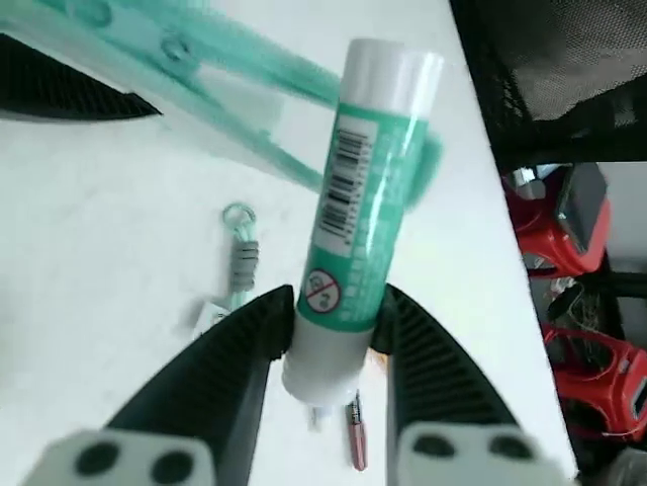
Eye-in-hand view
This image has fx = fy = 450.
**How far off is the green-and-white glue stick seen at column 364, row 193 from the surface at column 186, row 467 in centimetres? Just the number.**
6.8

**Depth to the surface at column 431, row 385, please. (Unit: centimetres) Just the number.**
9.8

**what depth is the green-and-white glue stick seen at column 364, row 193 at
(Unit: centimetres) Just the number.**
11.0

